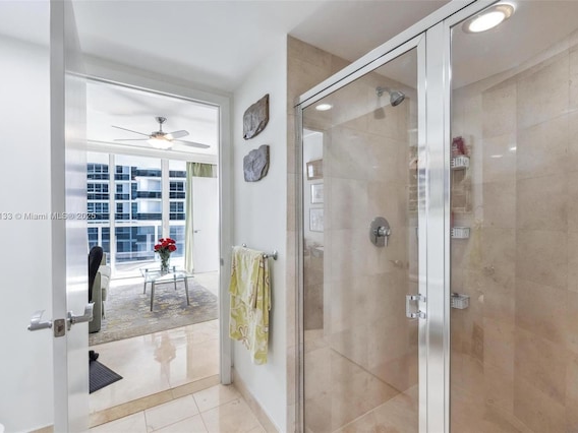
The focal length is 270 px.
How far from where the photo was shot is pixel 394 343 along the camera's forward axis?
137cm

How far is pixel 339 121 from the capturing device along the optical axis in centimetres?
153

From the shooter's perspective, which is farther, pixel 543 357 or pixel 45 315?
pixel 45 315

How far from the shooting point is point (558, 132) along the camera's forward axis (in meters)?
1.08

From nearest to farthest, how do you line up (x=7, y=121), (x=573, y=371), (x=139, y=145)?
(x=573, y=371)
(x=7, y=121)
(x=139, y=145)

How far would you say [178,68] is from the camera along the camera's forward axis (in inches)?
73.1

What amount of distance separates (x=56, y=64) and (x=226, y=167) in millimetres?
1278

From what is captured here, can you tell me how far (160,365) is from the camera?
2394 millimetres

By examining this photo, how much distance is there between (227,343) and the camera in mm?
2152

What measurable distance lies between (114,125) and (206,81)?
2.43 m

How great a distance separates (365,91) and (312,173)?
50 centimetres

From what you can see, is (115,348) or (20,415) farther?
(115,348)

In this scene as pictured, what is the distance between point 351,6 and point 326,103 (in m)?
0.45

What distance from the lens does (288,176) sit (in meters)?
1.56

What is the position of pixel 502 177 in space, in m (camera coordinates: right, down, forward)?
(0.92, -0.17, 1.16)

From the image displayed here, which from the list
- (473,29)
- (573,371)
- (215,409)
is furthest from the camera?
(215,409)

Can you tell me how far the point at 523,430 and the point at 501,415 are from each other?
93 millimetres

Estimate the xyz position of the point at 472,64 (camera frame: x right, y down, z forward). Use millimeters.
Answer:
(692, -573, 1019)

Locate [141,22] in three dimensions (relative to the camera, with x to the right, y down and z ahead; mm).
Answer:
(-772, -1019, 1436)

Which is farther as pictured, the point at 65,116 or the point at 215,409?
the point at 215,409

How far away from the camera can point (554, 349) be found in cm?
116

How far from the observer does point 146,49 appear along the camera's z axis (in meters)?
1.65

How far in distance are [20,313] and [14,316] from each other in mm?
28
